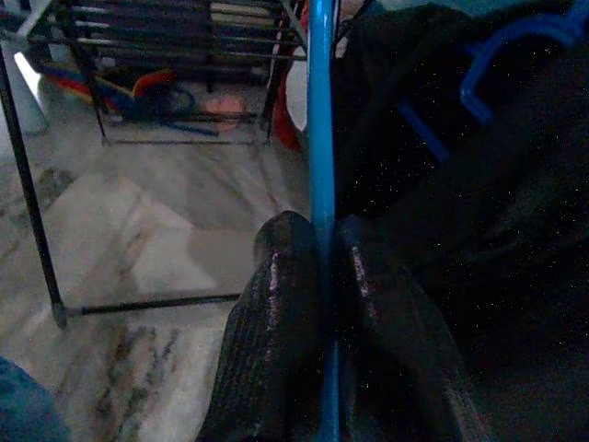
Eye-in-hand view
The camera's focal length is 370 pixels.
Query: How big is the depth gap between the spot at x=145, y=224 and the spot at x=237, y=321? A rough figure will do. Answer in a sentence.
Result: Relative to the camera, the spot at x=145, y=224 is deeper than the spot at x=237, y=321 by 0.90 m.
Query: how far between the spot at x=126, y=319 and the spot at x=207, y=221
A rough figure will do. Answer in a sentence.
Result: The distance of the spot at x=126, y=319 from the spot at x=207, y=221 is about 0.32 m.
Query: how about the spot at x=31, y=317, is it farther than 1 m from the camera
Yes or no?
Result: No.
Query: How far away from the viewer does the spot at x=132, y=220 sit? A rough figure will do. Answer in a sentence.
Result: From where the picture was taken, the spot at x=132, y=220 is about 0.97 m away.
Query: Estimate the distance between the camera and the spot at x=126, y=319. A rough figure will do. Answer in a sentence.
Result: In camera coordinates, the spot at x=126, y=319 has a depth of 0.80 m.
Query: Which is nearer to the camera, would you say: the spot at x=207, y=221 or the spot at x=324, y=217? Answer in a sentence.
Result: Between the spot at x=207, y=221 and the spot at x=324, y=217, the one closer to the camera is the spot at x=324, y=217.
